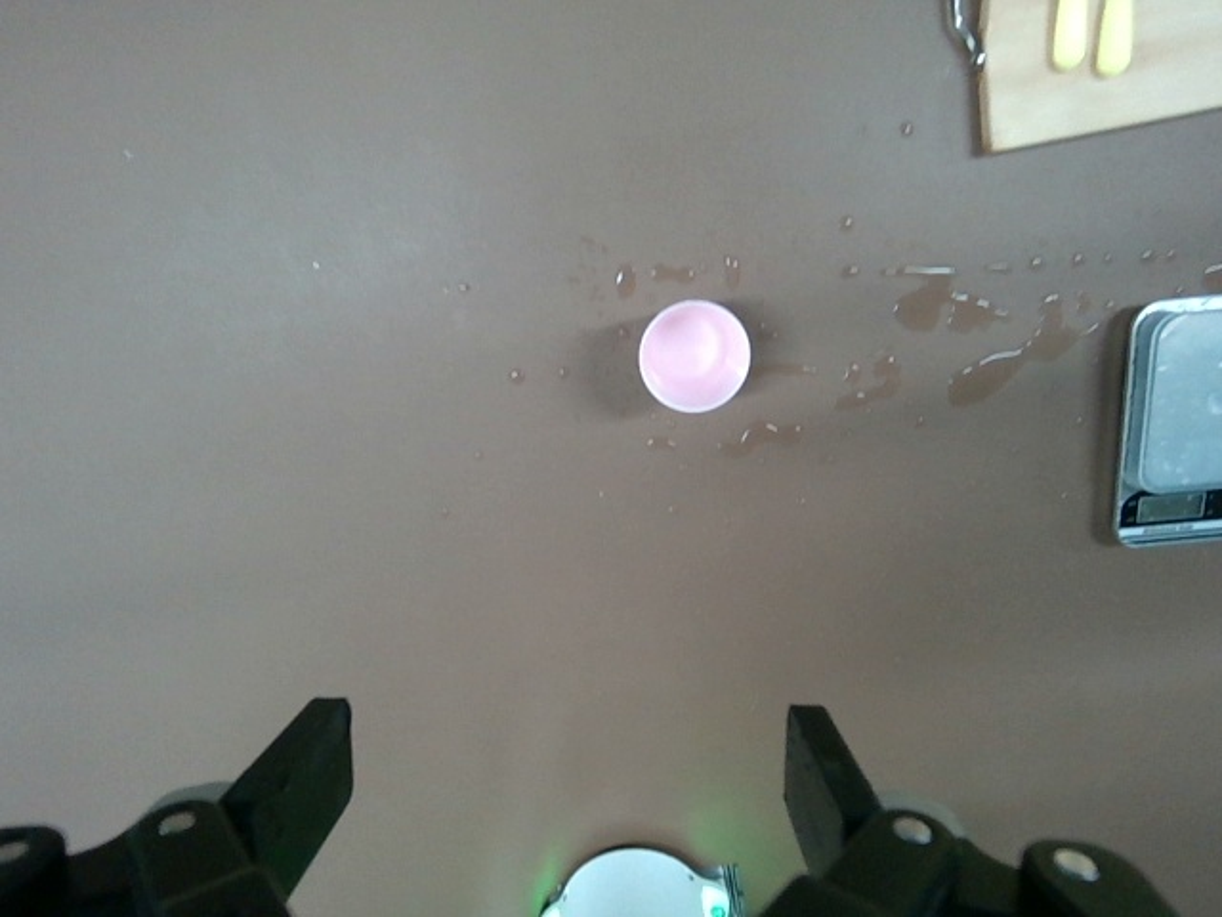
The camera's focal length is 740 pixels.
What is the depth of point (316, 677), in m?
0.678
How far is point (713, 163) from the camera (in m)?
0.558
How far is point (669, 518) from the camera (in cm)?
63.7
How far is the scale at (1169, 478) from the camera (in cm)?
62.1
